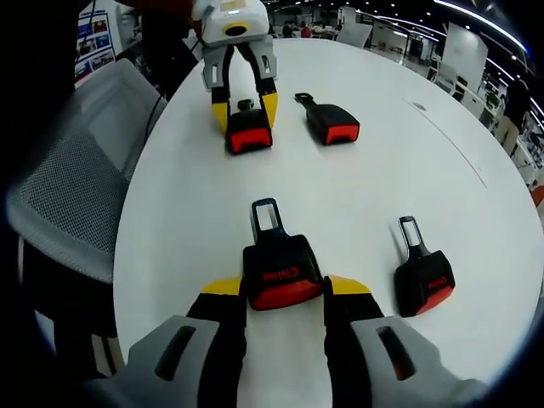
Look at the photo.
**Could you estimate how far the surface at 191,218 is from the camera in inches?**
6.2 in

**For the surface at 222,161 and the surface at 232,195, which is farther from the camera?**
the surface at 222,161

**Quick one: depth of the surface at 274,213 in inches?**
6.2 in

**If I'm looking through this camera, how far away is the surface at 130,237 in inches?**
5.8 in

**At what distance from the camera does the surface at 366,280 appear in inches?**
4.6 in

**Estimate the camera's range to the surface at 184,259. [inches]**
5.3 in

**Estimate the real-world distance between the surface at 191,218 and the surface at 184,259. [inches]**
1.6 in

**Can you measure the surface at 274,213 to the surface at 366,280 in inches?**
3.8 in

